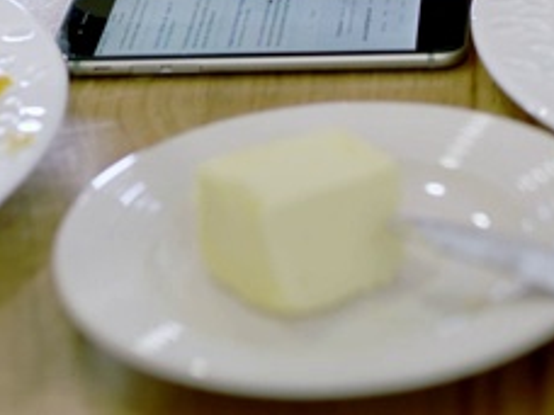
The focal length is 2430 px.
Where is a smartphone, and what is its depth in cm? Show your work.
Pixel: (268, 23)
Edges: (59, 32), (467, 18)
Apparent size = sqrt((467 - 59)^2 + (32 - 18)^2) = 408 px
True size: about 13.8 cm
Distance from the camera = focal length * true size / apparent size = 2430 * 13.8 / 408 = 82.2 cm
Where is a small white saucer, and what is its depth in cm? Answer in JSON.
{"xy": [360, 336], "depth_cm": 63.2}
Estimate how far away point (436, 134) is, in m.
0.70
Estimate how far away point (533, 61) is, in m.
0.76
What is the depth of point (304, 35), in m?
0.81
